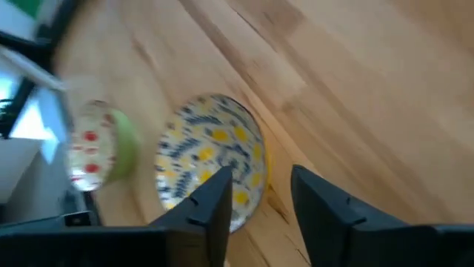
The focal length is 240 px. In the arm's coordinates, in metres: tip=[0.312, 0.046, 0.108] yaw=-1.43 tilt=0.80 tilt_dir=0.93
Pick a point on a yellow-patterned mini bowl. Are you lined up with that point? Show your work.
Yellow-patterned mini bowl: at (211, 161)
Spot straight below the gripper: (335, 175)
Error right in the picture ≈ -0.122 m
Error up in the picture ≈ 0.015 m
Picture right, in the arm's axes = (cos(yaw), sin(yaw)) = (cos(-1.43), sin(-1.43)) = (0.140, -0.990)
Picture up, in the arm's axes = (-sin(yaw), cos(yaw)) = (0.990, 0.140)
Move = error right · picture right + error up · picture up = -0.122 · (0.140, -0.990) + 0.015 · (0.990, 0.140) = (-0.002, 0.123) m
New position = tip + move = (0.312, 0.046) + (-0.002, 0.123) = (0.310, 0.169) m
Distance to move = √((-0.002)² + 0.123²) = 0.123 m
Lined up (within 0.02 m)? 0.123 ≥ 0.02, so no
